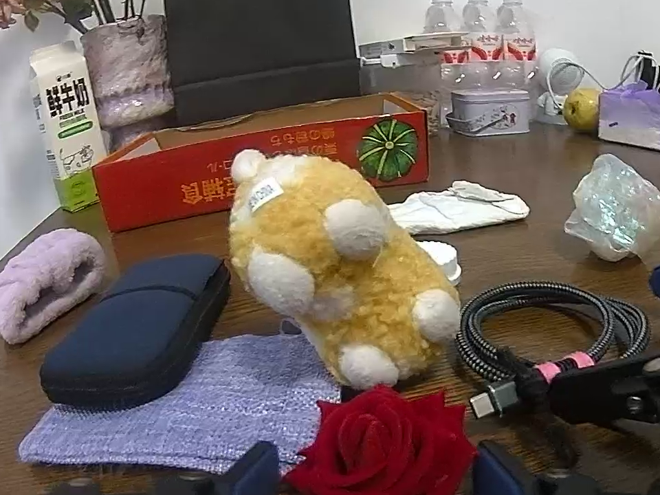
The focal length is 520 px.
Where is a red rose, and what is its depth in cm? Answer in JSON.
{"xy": [385, 472], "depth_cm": 13.3}
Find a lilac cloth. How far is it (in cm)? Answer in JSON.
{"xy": [186, 409], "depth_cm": 18.9}
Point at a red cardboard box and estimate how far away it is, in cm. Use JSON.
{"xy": [172, 185], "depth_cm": 44.5}
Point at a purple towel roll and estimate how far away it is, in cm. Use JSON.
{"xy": [40, 286], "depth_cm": 28.0}
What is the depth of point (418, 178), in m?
0.48
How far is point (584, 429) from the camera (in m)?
0.18
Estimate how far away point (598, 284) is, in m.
0.28
